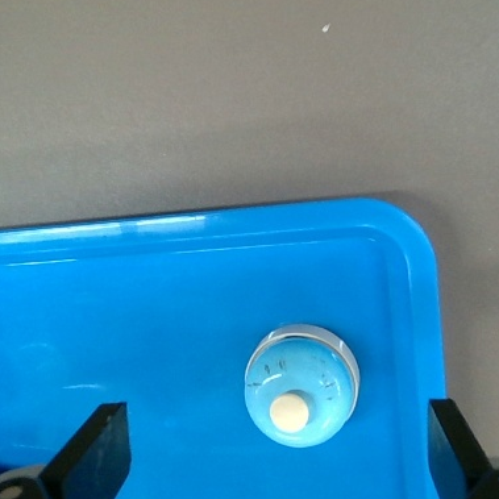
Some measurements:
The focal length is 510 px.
Question: Tell me how far the end effector's fingertips are from the tray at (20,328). Report lengths in mm.
Answer: 236

